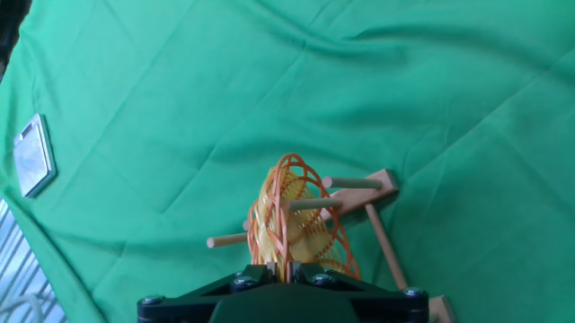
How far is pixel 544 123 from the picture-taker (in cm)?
30.9

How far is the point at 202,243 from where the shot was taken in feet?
1.650

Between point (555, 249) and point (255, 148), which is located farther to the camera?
point (255, 148)

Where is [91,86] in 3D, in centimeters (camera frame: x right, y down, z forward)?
(-31.9, -11.4, 65.3)

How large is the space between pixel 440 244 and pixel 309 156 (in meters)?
0.152

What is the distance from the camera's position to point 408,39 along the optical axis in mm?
371

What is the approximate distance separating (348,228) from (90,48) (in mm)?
522

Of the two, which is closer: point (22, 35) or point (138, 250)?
point (138, 250)

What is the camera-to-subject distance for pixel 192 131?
52.3 cm

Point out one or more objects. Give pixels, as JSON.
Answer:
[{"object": "dish", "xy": [296, 220]}]

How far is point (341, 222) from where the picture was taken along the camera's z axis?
39.9cm

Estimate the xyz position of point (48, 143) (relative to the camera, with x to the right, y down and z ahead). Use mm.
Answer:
(-424, -26, 714)

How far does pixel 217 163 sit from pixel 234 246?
10.1 centimetres

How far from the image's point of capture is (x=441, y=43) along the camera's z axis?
35.4 centimetres

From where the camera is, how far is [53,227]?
69.9 centimetres

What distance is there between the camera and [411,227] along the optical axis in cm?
36.2

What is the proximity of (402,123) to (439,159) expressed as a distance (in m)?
0.047

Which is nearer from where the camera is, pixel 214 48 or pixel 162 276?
pixel 214 48
